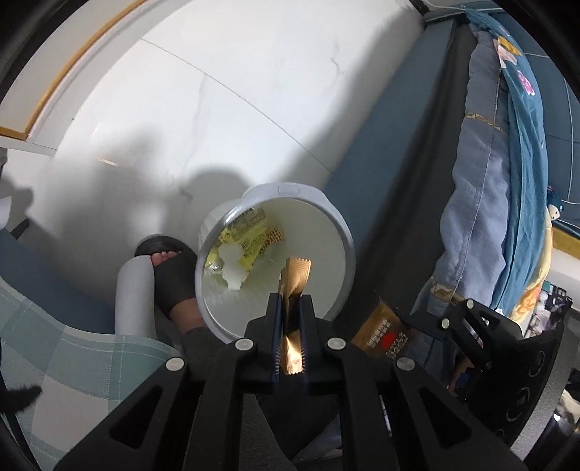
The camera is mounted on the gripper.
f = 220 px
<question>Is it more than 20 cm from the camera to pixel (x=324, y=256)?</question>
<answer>yep</answer>
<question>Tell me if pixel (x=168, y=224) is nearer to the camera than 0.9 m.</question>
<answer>yep</answer>
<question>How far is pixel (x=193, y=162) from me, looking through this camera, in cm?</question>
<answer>Roughly 38 cm.</answer>
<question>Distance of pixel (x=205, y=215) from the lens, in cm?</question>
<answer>42 cm from the camera.</answer>
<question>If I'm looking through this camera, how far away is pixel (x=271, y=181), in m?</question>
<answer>It's roughly 0.47 m from the lens.</answer>
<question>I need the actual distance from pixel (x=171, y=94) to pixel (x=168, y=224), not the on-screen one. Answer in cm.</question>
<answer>Looks like 26 cm.</answer>
